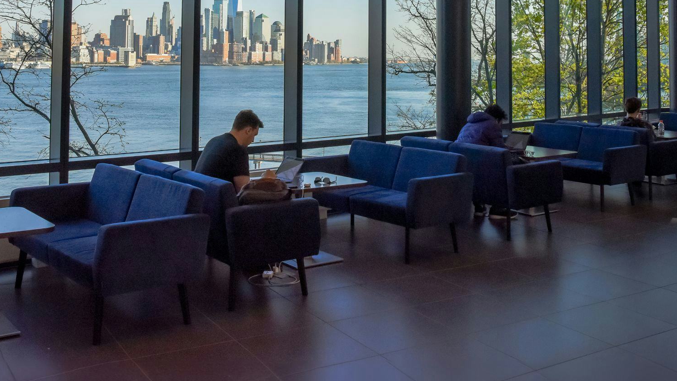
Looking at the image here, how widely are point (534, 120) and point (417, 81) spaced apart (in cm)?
216

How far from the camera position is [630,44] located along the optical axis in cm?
1234

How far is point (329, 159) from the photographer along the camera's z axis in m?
7.41

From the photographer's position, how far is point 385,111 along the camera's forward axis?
886 centimetres

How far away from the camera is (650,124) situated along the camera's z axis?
952 cm

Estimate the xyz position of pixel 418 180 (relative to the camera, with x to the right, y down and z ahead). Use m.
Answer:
(0.65, -0.08, 6.07)

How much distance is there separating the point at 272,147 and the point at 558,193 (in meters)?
2.93

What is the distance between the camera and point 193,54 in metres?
7.06

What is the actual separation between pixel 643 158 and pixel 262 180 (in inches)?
213

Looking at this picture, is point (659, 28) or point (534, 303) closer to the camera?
point (534, 303)

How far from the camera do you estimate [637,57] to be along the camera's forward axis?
12544mm

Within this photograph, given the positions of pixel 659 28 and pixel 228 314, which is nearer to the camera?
pixel 228 314

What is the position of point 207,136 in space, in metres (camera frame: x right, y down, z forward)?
(-1.27, -0.52, 7.37)

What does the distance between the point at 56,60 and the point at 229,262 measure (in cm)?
264

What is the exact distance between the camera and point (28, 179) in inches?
253

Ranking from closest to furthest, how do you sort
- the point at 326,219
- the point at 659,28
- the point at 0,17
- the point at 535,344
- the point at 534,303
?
the point at 535,344 < the point at 534,303 < the point at 0,17 < the point at 326,219 < the point at 659,28

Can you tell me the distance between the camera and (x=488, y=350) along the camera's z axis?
408cm

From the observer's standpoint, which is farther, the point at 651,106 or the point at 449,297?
the point at 651,106

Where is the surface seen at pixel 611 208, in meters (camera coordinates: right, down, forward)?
(3.10, 0.21, 8.42)

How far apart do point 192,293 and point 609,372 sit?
2.88 metres

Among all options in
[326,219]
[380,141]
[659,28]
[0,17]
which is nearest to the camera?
[0,17]

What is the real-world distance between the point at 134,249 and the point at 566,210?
545cm

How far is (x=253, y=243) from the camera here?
16.2ft
